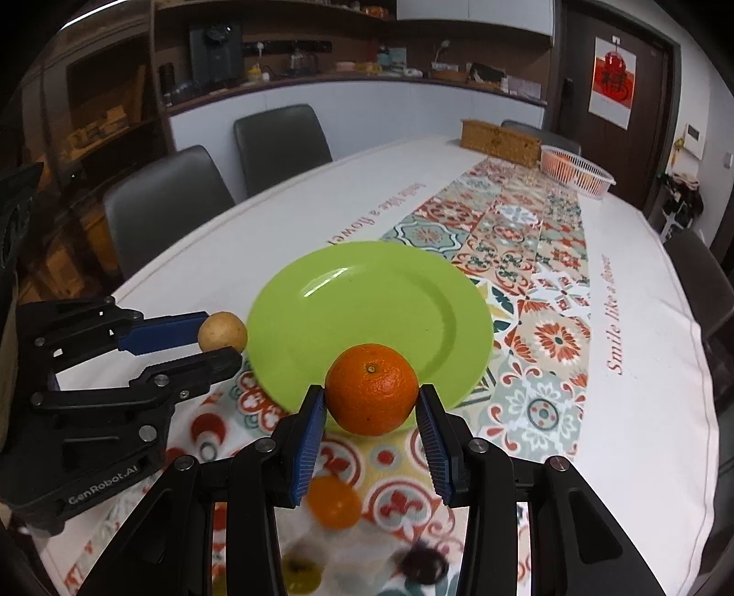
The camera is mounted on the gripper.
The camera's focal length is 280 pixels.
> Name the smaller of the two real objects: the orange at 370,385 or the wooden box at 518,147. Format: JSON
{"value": "orange"}
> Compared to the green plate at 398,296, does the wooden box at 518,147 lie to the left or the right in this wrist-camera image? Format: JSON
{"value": "right"}
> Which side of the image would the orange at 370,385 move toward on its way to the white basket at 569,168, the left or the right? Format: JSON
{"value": "right"}
